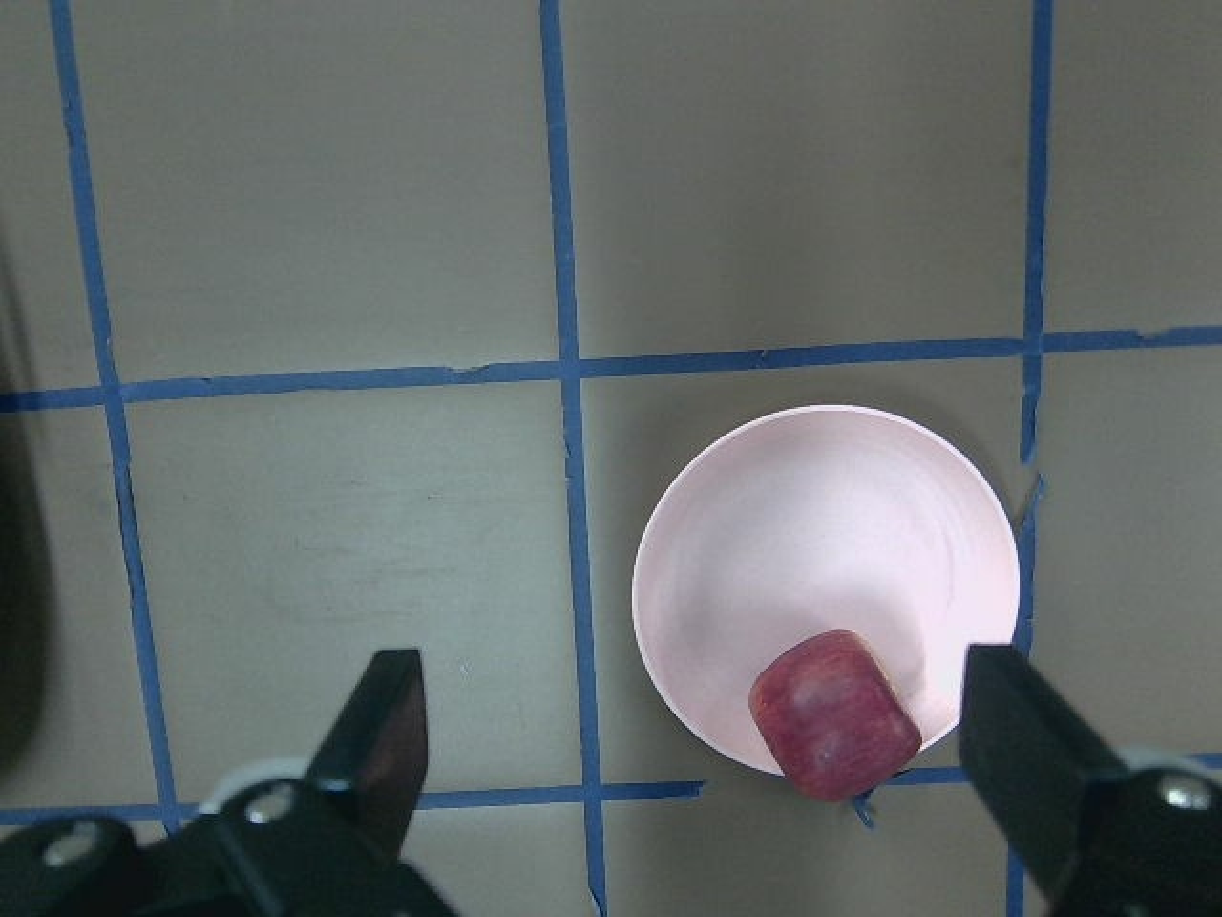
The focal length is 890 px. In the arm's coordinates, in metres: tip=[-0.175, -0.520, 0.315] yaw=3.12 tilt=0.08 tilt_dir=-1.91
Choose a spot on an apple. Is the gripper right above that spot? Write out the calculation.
Apple: at (833, 713)
Where the gripper would land: (648, 448)
Error right in the picture ~ 0.083 m
Error up in the picture ~ -0.119 m
Picture right, in the arm's axes = (cos(yaw), sin(yaw)) = (cos(3.12), sin(3.12)) = (-1.000, 0.022)
Picture up, in the arm's axes = (-sin(yaw), cos(yaw)) = (-0.022, -1.000)
Move = error right * picture right + error up * picture up = 0.083 * (-1.000, 0.022) + (-0.119) * (-0.022, -1.000) = (-0.080, 0.121) m
Target = tip + move = (-0.175, -0.520) + (-0.080, 0.121) = (-0.255, -0.399) m
Distance to move = sqrt((-0.080)**2 + 0.121**2) = 0.145 m
Lined up (within 0.02 m)? 0.145 >= 0.02, so no
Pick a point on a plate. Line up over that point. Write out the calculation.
Plate: at (821, 535)
Where the gripper would land: (648, 448)
Error right in the picture ~ 0.090 m
Error up in the picture ~ -0.048 m
Picture right, in the arm's axes = (cos(yaw), sin(yaw)) = (cos(3.12), sin(3.12)) = (-1.000, 0.022)
Picture up, in the arm's axes = (-sin(yaw), cos(yaw)) = (-0.022, -1.000)
Move = error right * picture right + error up * picture up = 0.090 * (-1.000, 0.022) + (-0.048) * (-0.022, -1.000) = (-0.089, 0.050) m
Target = tip + move = (-0.175, -0.520) + (-0.089, 0.050) = (-0.264, -0.470) m
Distance to move = sqrt((-0.089)**2 + 0.050**2) = 0.102 m
Lined up already (within 0.02 m)? 0.102 >= 0.02, so no
